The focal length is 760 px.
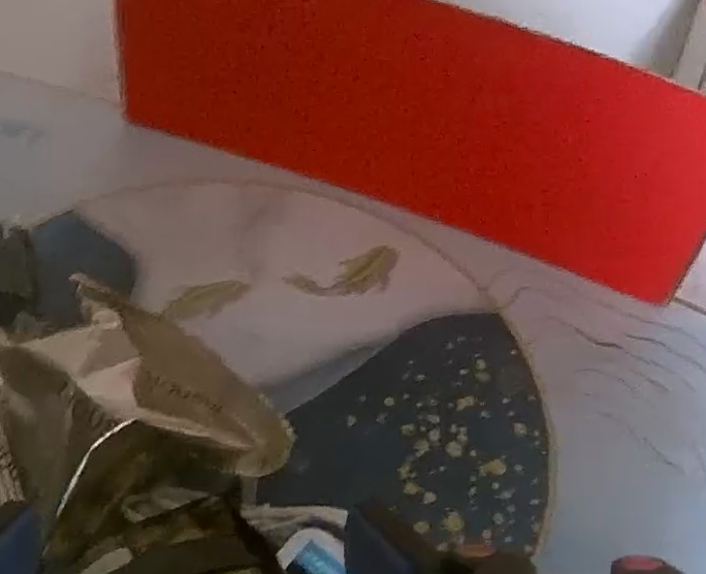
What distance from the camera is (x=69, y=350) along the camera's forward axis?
21.8 centimetres

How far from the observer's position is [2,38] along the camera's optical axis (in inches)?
17.07

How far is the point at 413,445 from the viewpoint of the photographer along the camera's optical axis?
0.898ft

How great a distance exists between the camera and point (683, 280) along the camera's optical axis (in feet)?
1.18

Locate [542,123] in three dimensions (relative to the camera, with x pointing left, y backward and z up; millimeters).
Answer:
(-78, -300, 66)

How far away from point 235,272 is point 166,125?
0.336 feet

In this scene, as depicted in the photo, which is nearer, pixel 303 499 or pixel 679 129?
pixel 303 499

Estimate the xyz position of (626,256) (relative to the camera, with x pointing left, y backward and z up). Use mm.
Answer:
(-123, -330, 15)

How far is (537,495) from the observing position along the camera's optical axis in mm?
266

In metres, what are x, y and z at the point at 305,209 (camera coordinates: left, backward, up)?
(0.021, -0.351, 0.036)

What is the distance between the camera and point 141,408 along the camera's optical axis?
216mm

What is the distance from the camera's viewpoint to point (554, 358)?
0.31 m

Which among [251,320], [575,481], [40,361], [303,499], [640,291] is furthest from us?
[640,291]

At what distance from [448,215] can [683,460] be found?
0.15 meters

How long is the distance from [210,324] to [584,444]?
0.15m

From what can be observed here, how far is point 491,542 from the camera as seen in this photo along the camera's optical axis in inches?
9.88

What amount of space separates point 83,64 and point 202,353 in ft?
0.84

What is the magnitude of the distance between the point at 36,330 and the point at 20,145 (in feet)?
0.45

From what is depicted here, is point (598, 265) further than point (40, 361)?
Yes

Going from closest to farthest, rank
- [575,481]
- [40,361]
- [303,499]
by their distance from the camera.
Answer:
[40,361], [303,499], [575,481]

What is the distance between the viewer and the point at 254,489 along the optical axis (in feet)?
0.80

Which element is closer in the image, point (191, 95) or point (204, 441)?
point (204, 441)

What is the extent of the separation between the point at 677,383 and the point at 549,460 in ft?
0.27
